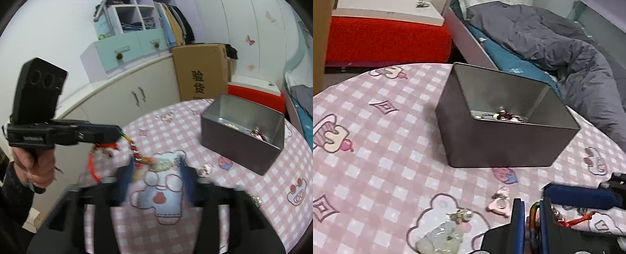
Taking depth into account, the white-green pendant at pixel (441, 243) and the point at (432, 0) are 1724 millimetres apart.
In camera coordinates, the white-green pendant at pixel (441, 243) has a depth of 204 millimetres.
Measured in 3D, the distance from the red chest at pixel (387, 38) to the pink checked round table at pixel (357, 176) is 1284 millimetres.
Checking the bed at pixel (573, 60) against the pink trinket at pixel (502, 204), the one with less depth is the pink trinket.
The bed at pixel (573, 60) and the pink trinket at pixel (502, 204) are 1145 millimetres apart.
